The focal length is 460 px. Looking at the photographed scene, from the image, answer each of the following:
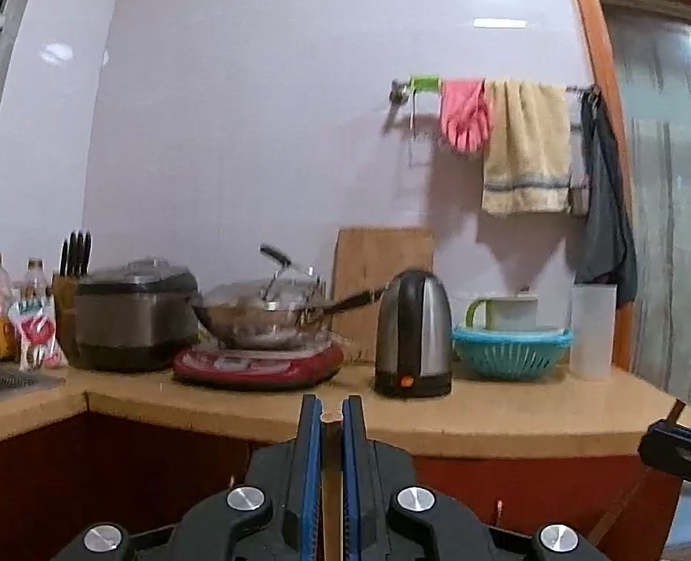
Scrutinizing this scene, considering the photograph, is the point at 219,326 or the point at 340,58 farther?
the point at 340,58

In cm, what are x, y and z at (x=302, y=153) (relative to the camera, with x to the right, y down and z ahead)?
(-12.2, -36.3, 127.4)

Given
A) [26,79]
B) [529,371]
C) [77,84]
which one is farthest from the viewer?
[77,84]

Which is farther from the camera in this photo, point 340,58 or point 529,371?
point 340,58

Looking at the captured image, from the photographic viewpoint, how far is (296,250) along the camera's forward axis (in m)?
1.27

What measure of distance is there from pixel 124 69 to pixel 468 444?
1.64m

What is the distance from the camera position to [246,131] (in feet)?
4.31

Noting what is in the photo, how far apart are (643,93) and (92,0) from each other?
81.18 inches

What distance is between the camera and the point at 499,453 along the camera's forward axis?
23.45 inches

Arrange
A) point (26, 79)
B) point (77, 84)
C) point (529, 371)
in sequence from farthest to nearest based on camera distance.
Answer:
1. point (77, 84)
2. point (26, 79)
3. point (529, 371)

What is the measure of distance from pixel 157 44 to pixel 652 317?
1958 mm

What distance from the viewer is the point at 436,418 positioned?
0.68 metres

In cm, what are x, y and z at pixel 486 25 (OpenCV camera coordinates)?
(42.0, -75.6, 116.1)

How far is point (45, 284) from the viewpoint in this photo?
1.01 m

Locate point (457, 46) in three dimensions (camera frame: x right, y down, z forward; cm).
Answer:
(32.7, -68.0, 118.0)

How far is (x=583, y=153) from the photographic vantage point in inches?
42.49

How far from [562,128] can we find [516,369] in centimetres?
63.2

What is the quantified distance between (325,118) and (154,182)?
0.59m

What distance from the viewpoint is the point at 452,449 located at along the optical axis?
610 mm

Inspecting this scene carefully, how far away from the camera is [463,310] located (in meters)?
0.99

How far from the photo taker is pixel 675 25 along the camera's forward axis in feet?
3.93

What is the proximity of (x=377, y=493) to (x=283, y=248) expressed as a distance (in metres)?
1.22

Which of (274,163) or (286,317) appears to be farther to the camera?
(274,163)
